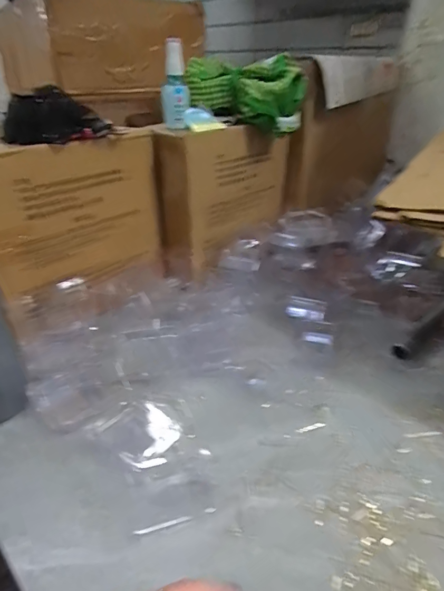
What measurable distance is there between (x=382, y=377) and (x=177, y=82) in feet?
1.752

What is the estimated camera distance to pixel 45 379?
48.5 centimetres

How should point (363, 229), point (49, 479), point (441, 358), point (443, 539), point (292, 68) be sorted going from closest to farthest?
point (443, 539) < point (49, 479) < point (441, 358) < point (292, 68) < point (363, 229)

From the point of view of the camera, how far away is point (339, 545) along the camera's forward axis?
13.14 inches

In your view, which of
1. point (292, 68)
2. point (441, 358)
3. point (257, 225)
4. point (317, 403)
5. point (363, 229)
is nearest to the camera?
point (317, 403)

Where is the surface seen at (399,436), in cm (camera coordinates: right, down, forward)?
(20.2, 16.0, 43.5)

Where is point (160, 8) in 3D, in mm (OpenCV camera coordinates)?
(-123, -571, 764)

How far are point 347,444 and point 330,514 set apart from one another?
85 mm

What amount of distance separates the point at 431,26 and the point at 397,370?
2.601 feet

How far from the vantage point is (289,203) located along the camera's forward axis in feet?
2.682

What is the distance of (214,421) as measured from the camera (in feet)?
1.496

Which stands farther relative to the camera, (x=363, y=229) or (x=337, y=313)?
(x=363, y=229)

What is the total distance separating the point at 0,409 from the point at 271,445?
1.054ft

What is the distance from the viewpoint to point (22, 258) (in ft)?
1.684

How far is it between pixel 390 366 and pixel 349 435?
0.155 m

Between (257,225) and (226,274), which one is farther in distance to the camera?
(257,225)

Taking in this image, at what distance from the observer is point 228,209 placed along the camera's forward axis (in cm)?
68.8

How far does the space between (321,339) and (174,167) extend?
1.170 feet

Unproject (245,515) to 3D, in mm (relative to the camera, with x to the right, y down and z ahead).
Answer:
(22, 204, 354)

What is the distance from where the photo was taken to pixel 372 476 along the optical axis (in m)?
0.391

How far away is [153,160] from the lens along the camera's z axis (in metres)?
0.619

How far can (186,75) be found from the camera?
68.9 centimetres

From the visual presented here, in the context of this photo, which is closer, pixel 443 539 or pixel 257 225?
pixel 443 539
